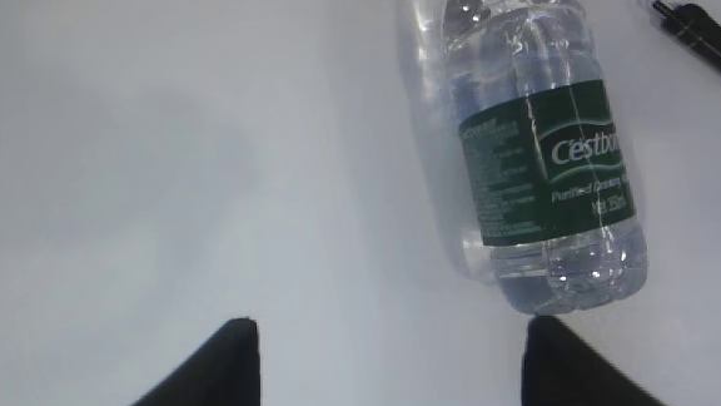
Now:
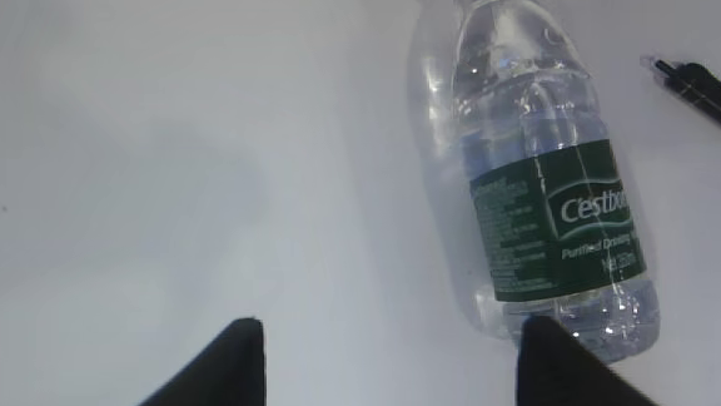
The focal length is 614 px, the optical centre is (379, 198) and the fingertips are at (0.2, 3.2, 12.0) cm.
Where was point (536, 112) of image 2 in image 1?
[529, 50]
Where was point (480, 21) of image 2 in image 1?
out of view
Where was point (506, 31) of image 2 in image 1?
out of view
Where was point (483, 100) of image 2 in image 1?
[474, 38]
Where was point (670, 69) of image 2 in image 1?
[667, 10]
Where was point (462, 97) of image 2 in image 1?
[452, 35]
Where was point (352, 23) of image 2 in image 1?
out of view
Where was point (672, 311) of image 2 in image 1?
[659, 256]
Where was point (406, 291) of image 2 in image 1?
[392, 237]
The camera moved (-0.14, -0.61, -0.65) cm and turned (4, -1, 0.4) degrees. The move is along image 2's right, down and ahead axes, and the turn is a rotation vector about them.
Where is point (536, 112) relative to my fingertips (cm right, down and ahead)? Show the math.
In image 1: (529, 50)
Lens distortion: small
Without the rotation = (529, 50) rotated by (-4, 1, -0.4) degrees = (537, 93)
Disparity in y = 93 − 112 = -19 px
Pixels from centre = 93 − 198 = -105 px
Depth = (focal length × move down − pixels from centre × move ahead) / disparity = (614 × (-0.61) − (-105) × (-0.65)) / (-19) = (-374.54 − 68.25) / (-19) = -442.79 / (-19) = 23.3 cm
Right of the camera = (x − centre x) × depth / focal length = (536 − 379) × 23.3 / 614 = 6.0 cm
Down from the camera = (y − centre y) × depth / focal length = (112 − 198) × 23.3 / 614 = -3.3 cm
From the fingertips = (right, down, depth) − fingertips = (6.0, -3.3, 23.3) − (0.2, 3.2, 12.0) = (5.8, -6.5, 11.3) cm
If I closed now, would that point be between the fingertips? no
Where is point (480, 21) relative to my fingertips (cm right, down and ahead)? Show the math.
In image 1: out of view, so can't triangulate
Depth by eye ≈ 25.2 cm
Right of the camera = (x − centre x) × depth / focal length = (480 − 379) × 25.2 / 614 = 4.1 cm
Down from the camera = (y − centre y) × depth / focal length = (21 − 198) × 25.2 / 614 = -7.3 cm
From the fingertips = (right, down, depth) − fingertips = (4.1, -7.3, 25.2) − (0.2, 3.2, 12.0) = (3.9, -10.5, 13.2) cm
If I closed now, would that point be between the fingertips? no
